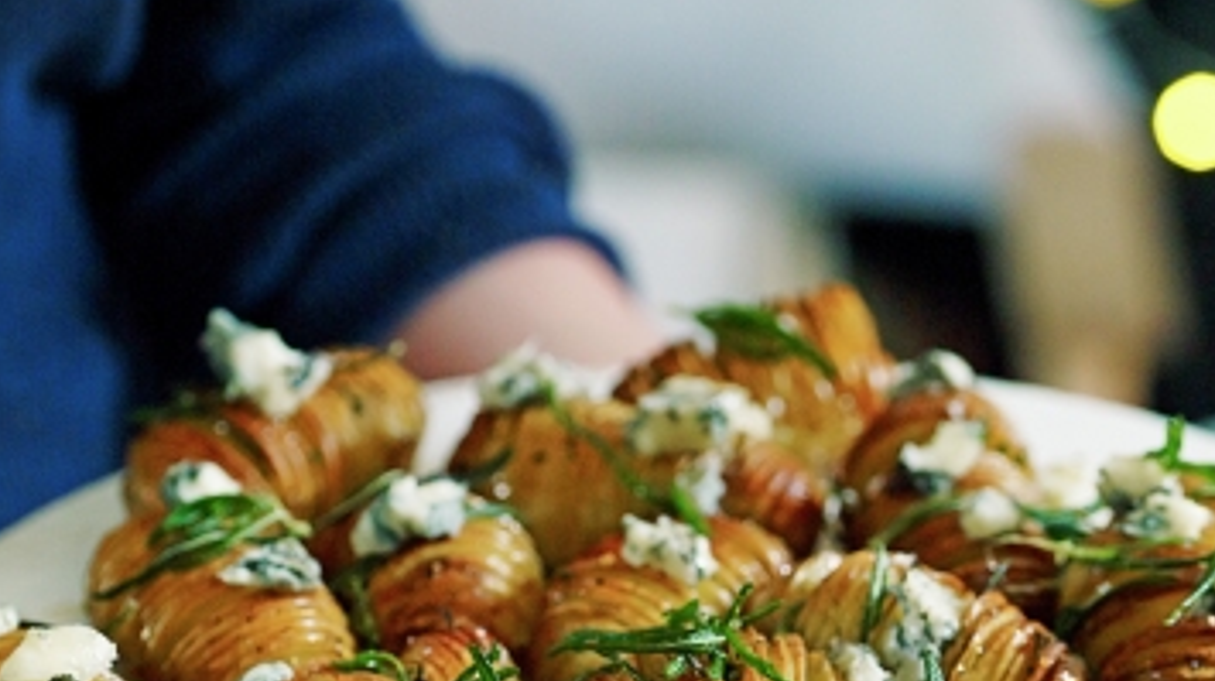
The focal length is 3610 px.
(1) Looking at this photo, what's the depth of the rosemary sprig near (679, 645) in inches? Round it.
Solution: 27in.
